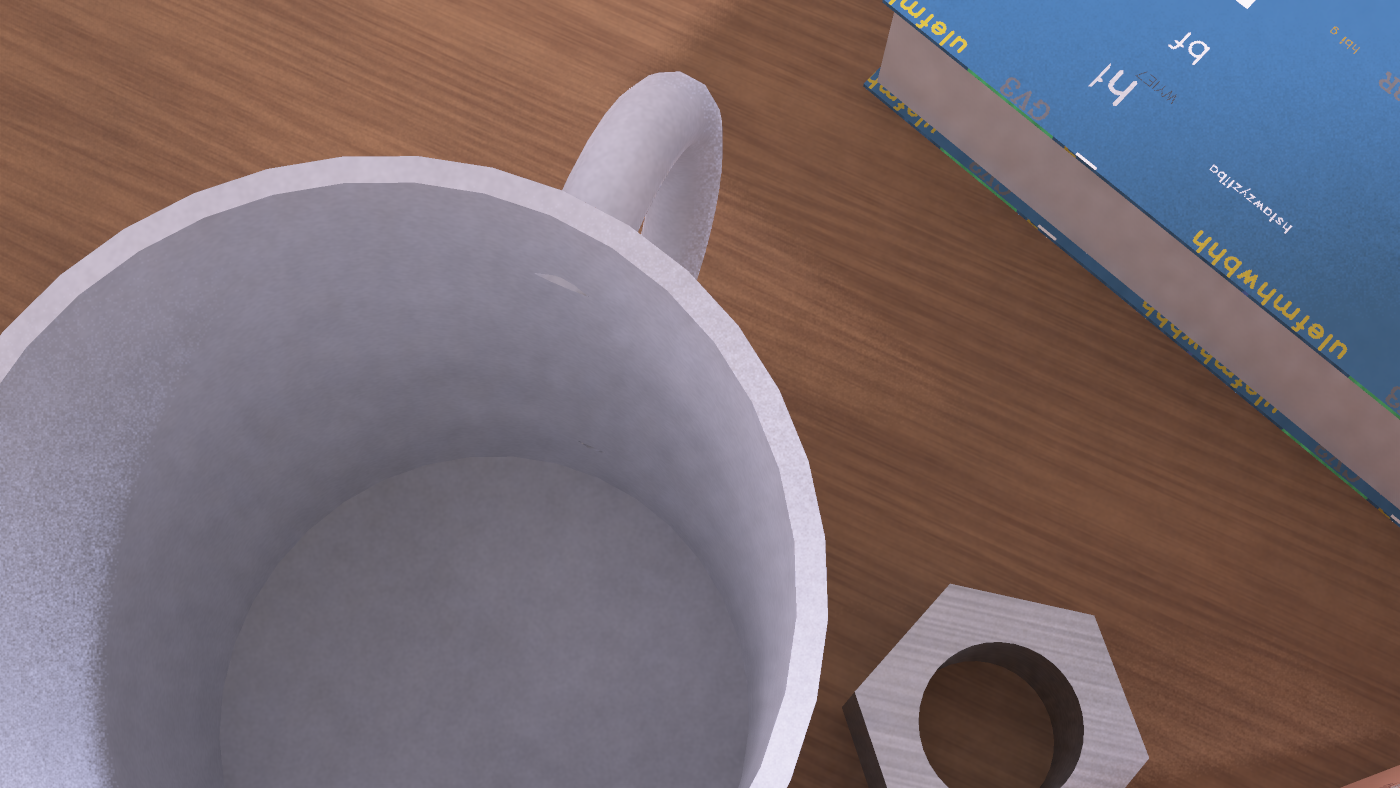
- How long would a straight line from the mug @ column 409, row 487 to the nut @ column 1020, row 647 be in cm? No need to be exact.
- around 10 centimetres
- the depth at the mug @ column 409, row 487 in cm? No need to be exact.
- around 27 centimetres
- How far is the nut @ column 1020, row 647 from me, looking through this camera in cm? No need to be exact.
- around 25 centimetres
